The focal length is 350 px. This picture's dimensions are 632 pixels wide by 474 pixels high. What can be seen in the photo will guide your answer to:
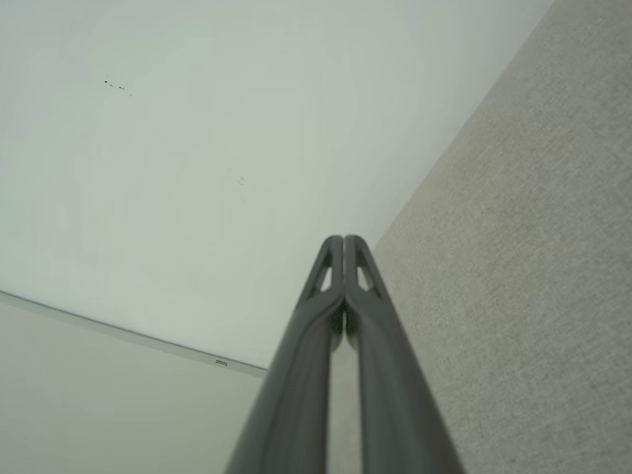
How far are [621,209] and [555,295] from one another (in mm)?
56

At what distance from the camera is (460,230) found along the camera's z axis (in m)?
0.30

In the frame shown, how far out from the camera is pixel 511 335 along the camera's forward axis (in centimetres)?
20.7

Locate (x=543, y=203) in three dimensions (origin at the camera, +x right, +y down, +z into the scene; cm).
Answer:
(14.7, -2.1, 21.4)

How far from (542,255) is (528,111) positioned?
133 millimetres

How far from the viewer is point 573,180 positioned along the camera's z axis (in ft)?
0.65

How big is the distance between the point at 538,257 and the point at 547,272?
0.01m

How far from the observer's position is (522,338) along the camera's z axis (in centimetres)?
19.9

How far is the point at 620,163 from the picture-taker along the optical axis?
0.17 meters

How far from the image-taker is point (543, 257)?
202mm

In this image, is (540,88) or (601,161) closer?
(601,161)

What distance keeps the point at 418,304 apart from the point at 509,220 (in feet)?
0.39

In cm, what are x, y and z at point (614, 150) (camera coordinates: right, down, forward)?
(16.4, -4.7, 17.7)

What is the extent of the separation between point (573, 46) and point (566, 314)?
200mm

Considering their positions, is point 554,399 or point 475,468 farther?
point 475,468

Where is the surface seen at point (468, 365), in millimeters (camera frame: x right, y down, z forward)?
(104, 88, 234)

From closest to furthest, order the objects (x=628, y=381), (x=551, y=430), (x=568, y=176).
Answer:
1. (x=628, y=381)
2. (x=551, y=430)
3. (x=568, y=176)

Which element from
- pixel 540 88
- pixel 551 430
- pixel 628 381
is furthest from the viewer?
pixel 540 88

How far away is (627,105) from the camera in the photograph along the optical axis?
17.8 cm

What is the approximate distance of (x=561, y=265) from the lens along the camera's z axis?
0.19m

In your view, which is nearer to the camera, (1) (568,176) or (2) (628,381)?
(2) (628,381)

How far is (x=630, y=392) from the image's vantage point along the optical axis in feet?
0.45

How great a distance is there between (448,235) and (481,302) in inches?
3.48
